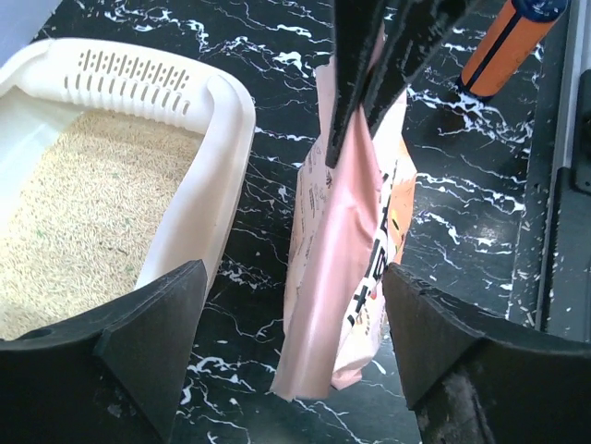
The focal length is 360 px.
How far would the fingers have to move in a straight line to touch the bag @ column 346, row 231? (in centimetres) 4.1 cm.
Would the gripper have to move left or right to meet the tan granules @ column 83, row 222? Left.
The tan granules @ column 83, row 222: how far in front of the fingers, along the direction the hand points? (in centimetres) 17.4 cm.
